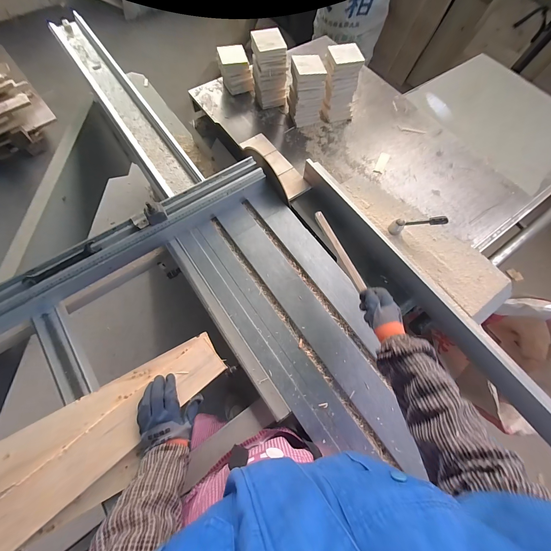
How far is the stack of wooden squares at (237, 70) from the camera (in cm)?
91.6
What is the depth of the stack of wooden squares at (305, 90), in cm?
83.4
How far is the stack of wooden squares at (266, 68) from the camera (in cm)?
85.9
